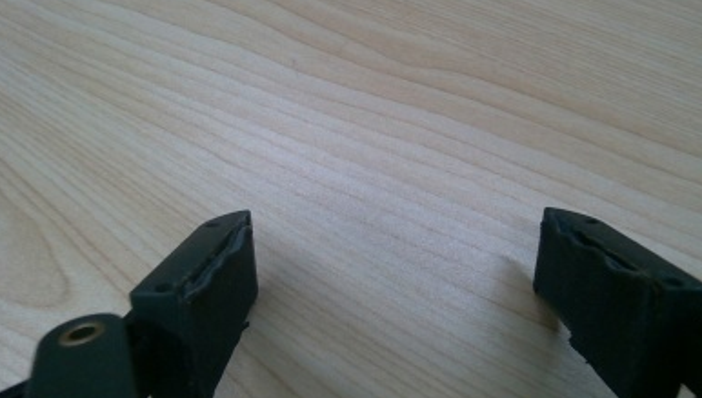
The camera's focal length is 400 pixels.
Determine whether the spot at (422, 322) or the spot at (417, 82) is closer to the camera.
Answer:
spot at (422, 322)
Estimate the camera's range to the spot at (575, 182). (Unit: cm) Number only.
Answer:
12.0
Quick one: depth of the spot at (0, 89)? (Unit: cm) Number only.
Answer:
14.4
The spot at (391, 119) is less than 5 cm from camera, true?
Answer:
no
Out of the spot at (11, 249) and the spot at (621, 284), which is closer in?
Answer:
spot at (621, 284)
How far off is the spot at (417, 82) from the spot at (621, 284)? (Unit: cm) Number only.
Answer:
9.9
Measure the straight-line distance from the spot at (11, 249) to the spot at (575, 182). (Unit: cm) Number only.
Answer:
16.6
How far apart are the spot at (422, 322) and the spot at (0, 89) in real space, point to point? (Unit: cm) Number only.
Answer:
16.5
